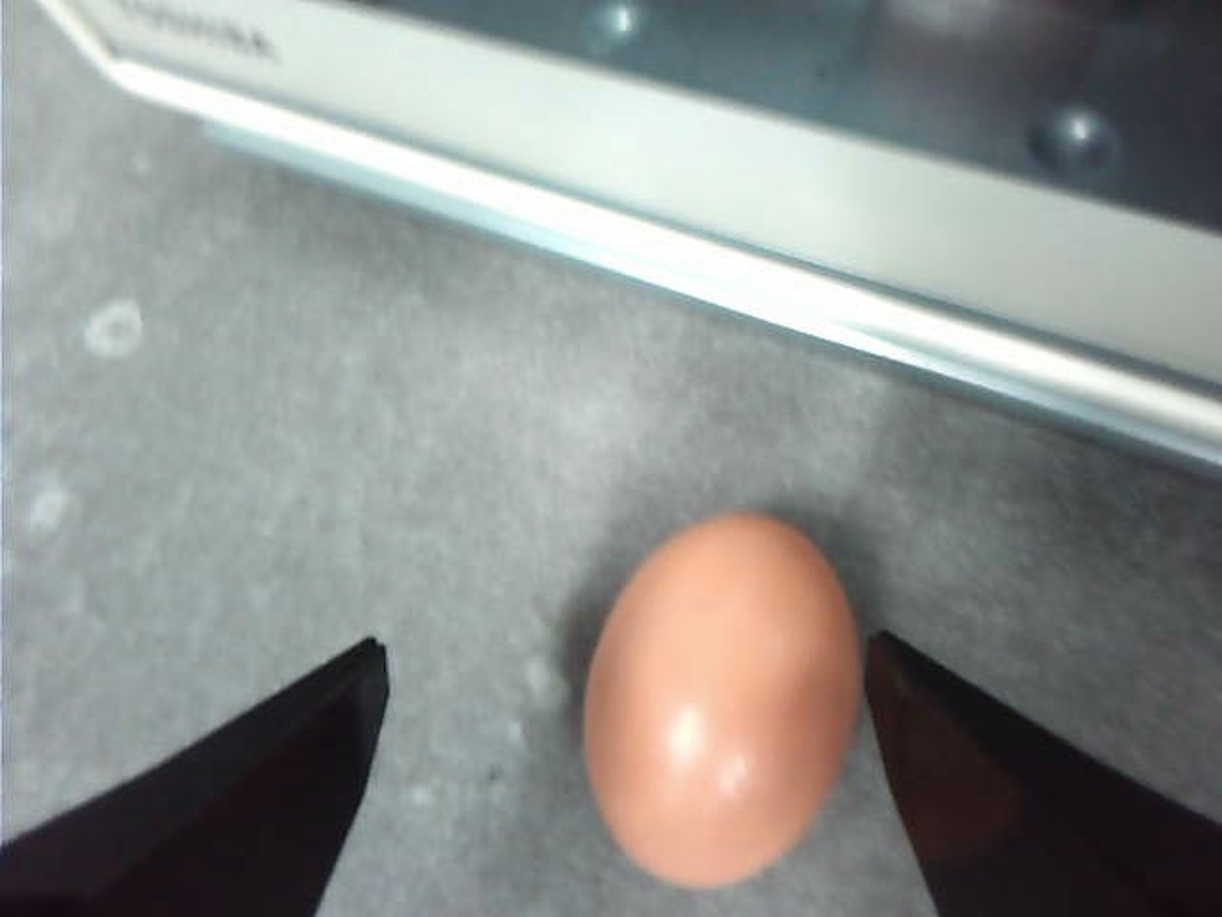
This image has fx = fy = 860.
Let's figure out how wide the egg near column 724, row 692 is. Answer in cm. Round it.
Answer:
4 centimetres
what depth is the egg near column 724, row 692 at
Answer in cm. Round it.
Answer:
13 centimetres
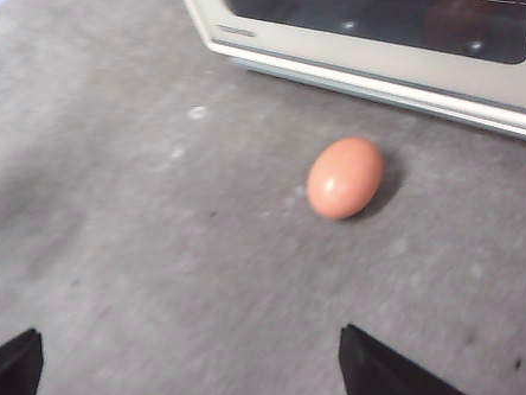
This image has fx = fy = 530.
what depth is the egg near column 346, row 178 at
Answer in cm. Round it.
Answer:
34 centimetres
